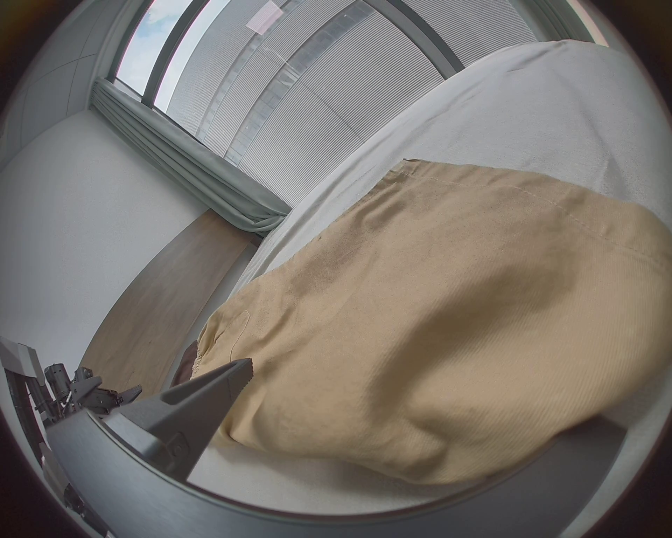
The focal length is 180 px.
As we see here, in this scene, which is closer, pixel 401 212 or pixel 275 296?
pixel 401 212

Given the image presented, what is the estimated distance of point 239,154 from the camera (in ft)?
3.329

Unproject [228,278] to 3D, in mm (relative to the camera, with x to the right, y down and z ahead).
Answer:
(-658, 53, 1013)

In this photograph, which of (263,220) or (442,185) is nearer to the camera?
(442,185)

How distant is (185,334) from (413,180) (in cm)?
103.0

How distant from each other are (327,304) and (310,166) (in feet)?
3.761

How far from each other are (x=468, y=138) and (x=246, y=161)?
4.340 feet

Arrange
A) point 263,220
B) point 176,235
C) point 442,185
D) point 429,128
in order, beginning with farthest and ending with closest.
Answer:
1. point 263,220
2. point 176,235
3. point 429,128
4. point 442,185

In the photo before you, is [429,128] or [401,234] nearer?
[401,234]

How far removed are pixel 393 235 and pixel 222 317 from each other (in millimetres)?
293

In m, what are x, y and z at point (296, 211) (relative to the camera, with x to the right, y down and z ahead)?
(-0.198, -0.296, 0.890)

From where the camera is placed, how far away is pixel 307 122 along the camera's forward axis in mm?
875

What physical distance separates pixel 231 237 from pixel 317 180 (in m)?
0.695

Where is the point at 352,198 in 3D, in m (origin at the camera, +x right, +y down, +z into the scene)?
(0.027, -0.112, 0.276)

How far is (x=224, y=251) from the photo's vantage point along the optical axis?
3.445ft

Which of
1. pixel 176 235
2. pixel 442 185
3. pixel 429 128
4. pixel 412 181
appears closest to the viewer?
pixel 442 185

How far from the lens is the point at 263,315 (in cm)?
18.4

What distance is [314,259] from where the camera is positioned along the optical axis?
0.588ft

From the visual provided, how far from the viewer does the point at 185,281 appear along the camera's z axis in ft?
2.629

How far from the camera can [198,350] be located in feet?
0.914

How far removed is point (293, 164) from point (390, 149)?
0.939m

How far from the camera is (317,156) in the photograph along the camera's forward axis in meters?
1.001

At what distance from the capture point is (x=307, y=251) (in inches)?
7.55
